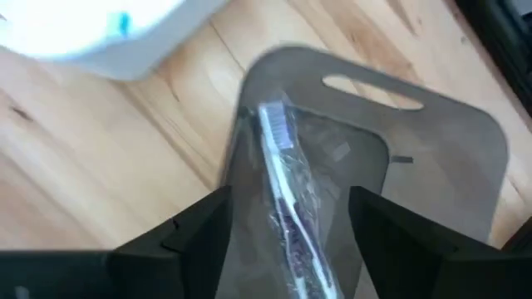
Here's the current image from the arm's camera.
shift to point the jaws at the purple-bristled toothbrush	right by 20 millimeters / down by 90 millimeters
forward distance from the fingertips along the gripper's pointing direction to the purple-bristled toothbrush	54 millimeters
